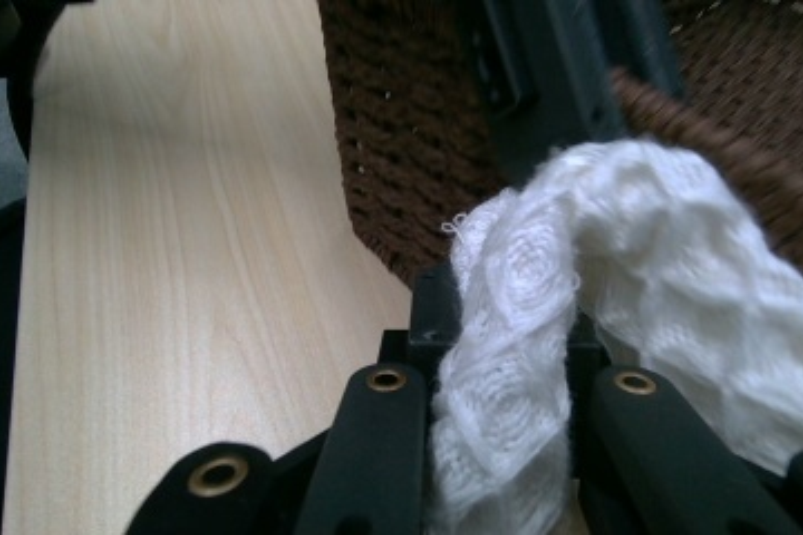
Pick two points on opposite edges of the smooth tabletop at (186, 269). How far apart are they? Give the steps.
True size ≈ 15.8 cm
Endpoints: (26, 258), (402, 284)
Size in pixels = √((402 - 26)² + (284 - 258)²) = 377 px
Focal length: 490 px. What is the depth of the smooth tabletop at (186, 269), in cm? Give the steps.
Depth = focal length · true size / size in pixels = 490 · 15.8 / 377 = 20.5 cm
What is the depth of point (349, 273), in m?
0.207
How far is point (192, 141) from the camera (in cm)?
24.9
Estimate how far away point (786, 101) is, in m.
0.292
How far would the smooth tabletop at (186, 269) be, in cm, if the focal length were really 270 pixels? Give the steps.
Depth = focal length · true size / size in pixels = 270 · 15.8 / 377 = 11.3 cm
